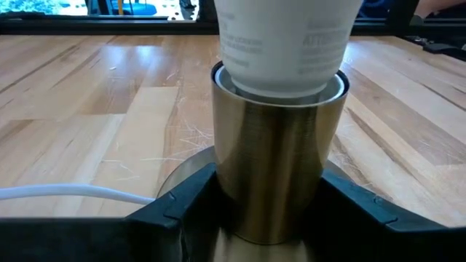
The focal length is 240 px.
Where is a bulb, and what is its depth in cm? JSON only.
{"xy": [285, 36], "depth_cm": 5.0}
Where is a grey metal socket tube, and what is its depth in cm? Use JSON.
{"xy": [274, 135], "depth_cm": 6.3}
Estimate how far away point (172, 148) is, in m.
0.165
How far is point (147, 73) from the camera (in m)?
0.273
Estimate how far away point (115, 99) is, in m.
0.219
